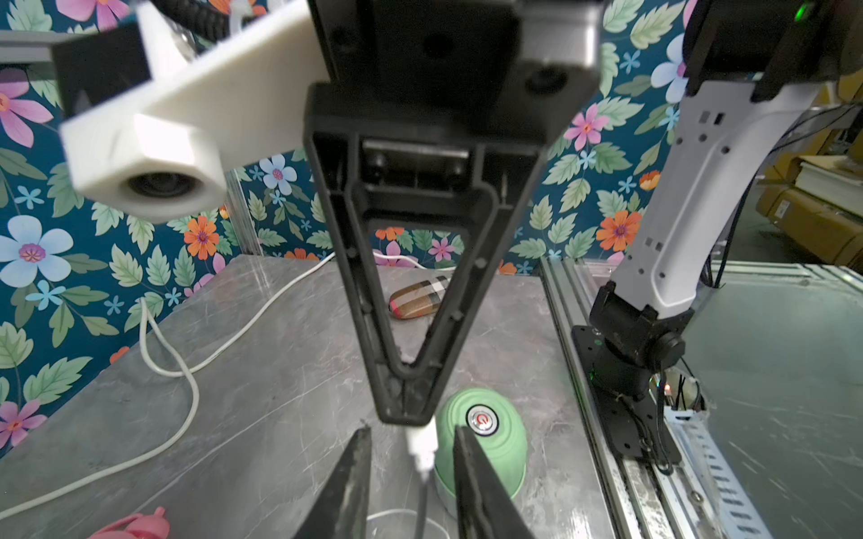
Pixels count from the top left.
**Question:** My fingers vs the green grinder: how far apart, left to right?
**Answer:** 5.9cm right

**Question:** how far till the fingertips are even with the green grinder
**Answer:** 13.2cm

